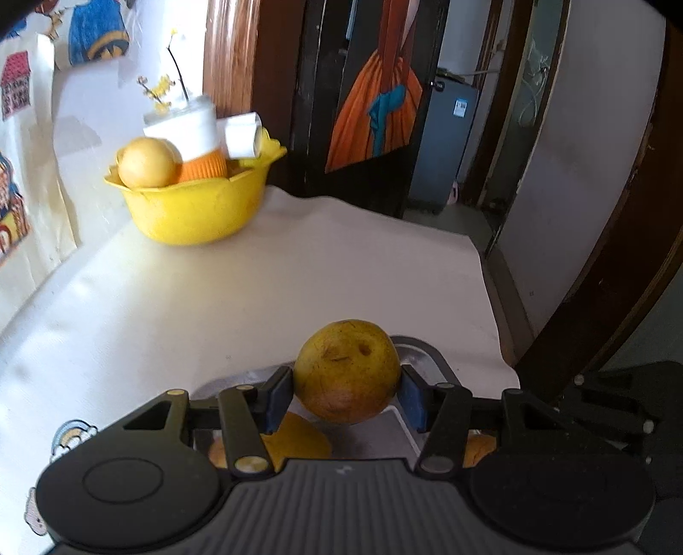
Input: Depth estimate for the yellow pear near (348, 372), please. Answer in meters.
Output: About 0.133 meters.
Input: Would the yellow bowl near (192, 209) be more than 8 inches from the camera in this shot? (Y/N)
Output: Y.
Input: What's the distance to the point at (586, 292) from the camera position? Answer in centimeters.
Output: About 70.4 centimeters.
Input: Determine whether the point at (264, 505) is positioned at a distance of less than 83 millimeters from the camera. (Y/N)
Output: Y.
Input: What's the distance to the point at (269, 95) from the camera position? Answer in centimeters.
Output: About 41.4 centimeters.
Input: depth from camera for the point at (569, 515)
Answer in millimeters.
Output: About 34 millimeters.
